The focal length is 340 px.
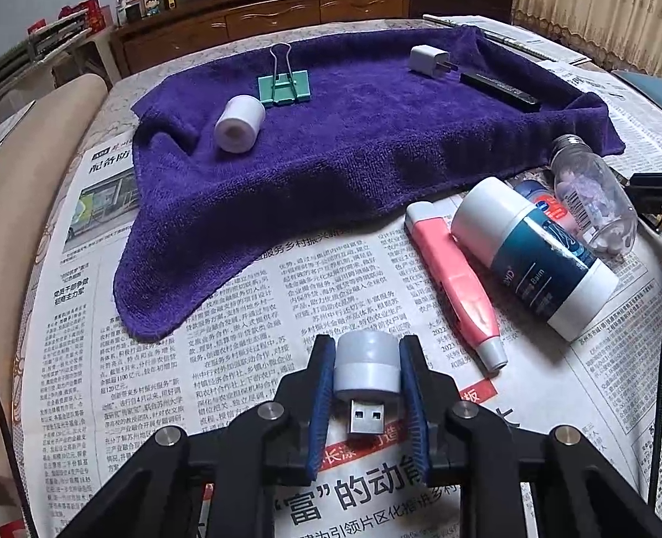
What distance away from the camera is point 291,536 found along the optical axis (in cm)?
8.9

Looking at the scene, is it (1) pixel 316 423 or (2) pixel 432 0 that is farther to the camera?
(2) pixel 432 0

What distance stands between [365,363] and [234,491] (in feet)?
0.198

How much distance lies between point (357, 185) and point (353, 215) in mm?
15

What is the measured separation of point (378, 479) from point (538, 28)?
10.025ft

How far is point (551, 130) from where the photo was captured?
0.175 m

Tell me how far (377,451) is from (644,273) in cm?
18.0

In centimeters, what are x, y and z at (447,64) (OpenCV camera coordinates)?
(10.6, -19.4, 26.6)

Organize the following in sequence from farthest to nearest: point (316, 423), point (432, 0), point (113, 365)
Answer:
point (432, 0)
point (113, 365)
point (316, 423)

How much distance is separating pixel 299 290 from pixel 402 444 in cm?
7.7

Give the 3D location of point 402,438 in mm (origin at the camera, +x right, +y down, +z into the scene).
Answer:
(24, 60, 108)

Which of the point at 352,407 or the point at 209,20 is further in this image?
the point at 209,20

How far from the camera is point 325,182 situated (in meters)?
0.148

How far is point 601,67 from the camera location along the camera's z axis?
1509 millimetres

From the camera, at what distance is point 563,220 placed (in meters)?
0.141

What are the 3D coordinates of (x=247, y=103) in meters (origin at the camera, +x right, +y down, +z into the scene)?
(-0.058, -0.108, 0.202)

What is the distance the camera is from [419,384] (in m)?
0.086

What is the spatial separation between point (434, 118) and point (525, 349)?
0.589 ft

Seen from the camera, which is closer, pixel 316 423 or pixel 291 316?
pixel 316 423

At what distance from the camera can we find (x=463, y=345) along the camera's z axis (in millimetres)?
127

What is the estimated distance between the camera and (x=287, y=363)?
0.425 ft

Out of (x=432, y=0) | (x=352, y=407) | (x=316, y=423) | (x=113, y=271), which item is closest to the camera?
(x=316, y=423)

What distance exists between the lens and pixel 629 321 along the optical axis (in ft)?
0.397
